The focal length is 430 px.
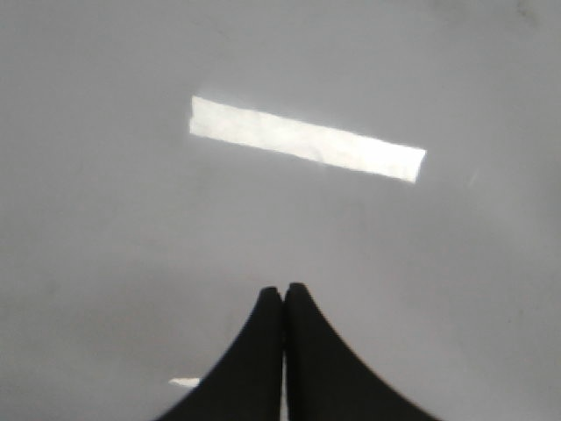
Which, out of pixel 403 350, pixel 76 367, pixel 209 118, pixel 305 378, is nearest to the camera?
pixel 305 378

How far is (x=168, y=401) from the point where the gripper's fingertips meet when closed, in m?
0.095

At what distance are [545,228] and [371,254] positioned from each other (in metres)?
0.096

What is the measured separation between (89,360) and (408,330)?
0.465 feet

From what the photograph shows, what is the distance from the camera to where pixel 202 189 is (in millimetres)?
207

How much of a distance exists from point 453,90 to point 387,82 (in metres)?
0.039

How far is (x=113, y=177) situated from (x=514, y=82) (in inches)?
9.10

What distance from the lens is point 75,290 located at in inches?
7.34

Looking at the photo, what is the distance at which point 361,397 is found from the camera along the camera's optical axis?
0.066 metres

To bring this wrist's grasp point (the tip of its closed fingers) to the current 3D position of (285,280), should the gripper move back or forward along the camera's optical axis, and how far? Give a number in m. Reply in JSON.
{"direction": "forward", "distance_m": 0.083}

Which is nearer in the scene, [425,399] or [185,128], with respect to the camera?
[425,399]

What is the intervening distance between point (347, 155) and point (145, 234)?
107mm

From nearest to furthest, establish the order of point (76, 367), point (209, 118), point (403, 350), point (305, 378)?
point (305, 378) → point (76, 367) → point (403, 350) → point (209, 118)

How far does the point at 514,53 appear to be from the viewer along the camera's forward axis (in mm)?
264

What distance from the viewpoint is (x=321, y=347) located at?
0.082 metres

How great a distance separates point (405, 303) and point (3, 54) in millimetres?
235

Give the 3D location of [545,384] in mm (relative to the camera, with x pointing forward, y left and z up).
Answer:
(203, -123, -86)

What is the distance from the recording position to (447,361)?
0.201 meters

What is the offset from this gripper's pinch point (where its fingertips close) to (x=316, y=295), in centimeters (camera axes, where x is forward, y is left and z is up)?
(8.4, -1.4, -1.2)

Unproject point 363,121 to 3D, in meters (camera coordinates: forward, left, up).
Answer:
(0.237, -0.044, 0.044)

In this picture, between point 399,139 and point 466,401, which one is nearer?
point 466,401

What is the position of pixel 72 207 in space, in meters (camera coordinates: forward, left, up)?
(0.197, 0.096, -0.003)

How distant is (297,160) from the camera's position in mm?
220

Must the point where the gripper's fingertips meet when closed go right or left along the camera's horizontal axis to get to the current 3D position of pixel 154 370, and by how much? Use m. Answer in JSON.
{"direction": "left", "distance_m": 0.055}

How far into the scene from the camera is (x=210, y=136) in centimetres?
21.7

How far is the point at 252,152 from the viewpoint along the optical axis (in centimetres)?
21.8
